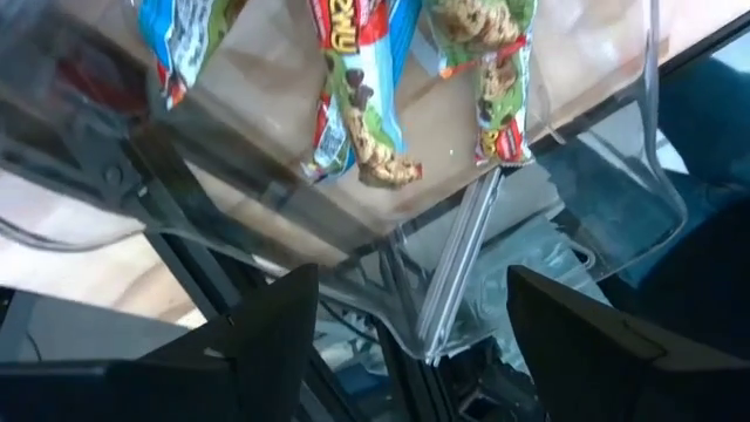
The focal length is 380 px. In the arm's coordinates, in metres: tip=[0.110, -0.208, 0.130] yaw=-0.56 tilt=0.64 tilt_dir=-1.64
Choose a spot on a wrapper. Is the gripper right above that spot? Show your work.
Wrapper: at (349, 22)
Where the gripper would land: (333, 105)
Gap right in the picture ≈ 0.009 m
Gap up in the picture ≈ 0.034 m
Picture right, in the arm's axes = (cos(yaw), sin(yaw)) = (cos(-0.56), sin(-0.56)) = (0.847, -0.531)
Picture up, in the arm's axes = (-sin(yaw), cos(yaw)) = (0.531, 0.847)
Move = gap right * picture right + gap up * picture up = 0.009 * (0.847, -0.531) + 0.034 * (0.531, 0.847) = (0.026, 0.024) m
Target = tip + move = (0.110, -0.208) + (0.026, 0.024) = (0.136, -0.184) m
Length of the move = sqrt(0.026^2 + 0.024^2) = 0.035 m
Lined up (within 0.02 m)? 0.035 >= 0.02, so no
